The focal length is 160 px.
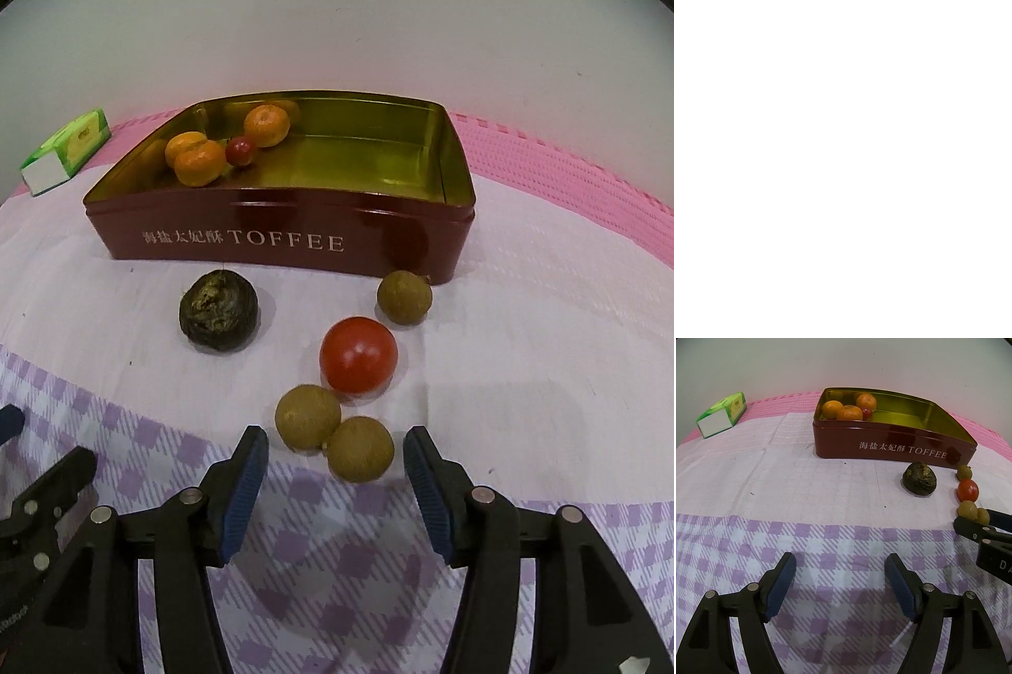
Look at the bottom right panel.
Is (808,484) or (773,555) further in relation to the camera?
(808,484)

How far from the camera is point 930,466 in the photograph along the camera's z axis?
19.3cm

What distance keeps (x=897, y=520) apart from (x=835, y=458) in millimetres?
106

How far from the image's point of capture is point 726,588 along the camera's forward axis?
9.7cm

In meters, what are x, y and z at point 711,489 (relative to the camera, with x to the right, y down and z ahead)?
(-0.181, -0.026, 0.162)

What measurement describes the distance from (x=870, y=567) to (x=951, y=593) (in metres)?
0.08

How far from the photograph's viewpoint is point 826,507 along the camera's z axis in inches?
5.85

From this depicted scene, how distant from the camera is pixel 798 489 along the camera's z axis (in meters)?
0.16

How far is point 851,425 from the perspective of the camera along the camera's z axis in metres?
0.15

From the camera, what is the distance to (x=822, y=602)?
101 mm

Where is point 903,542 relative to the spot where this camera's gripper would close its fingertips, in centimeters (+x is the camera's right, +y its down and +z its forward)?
(5.5, -0.9, 0.2)

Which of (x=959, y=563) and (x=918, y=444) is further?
(x=918, y=444)

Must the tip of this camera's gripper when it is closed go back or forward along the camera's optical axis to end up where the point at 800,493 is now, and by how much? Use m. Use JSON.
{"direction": "forward", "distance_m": 0.028}

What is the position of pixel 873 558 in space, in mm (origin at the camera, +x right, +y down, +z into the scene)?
(24, 42, 122)

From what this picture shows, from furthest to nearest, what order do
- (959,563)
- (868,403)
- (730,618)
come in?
(868,403), (959,563), (730,618)

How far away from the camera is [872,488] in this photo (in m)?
0.17

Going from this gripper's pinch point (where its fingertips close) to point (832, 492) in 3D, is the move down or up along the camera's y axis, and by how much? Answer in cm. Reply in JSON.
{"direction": "up", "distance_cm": 5.4}

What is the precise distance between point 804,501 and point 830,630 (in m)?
0.12

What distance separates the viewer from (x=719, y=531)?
0.13 meters

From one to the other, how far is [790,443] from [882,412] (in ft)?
0.68

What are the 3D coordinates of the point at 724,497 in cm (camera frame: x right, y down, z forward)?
(-14.4, -1.2, 15.3)

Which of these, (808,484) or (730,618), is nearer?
(730,618)

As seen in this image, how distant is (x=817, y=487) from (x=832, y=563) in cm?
8.0

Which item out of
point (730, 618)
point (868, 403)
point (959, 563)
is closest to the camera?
point (730, 618)

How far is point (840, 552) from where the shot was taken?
12.4 cm

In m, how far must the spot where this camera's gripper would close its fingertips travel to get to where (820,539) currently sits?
0.02
